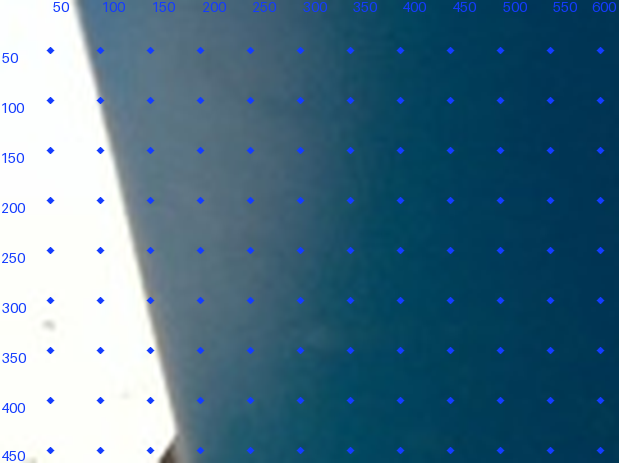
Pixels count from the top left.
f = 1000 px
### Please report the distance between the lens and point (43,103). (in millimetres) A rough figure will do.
322 millimeters

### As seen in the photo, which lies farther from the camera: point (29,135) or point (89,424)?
point (29,135)

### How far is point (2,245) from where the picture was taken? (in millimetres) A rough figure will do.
258 millimeters

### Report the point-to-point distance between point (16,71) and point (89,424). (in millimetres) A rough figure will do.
174 millimeters

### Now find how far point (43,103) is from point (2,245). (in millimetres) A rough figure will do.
77 millimeters

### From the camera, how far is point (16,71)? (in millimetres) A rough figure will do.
343 millimeters

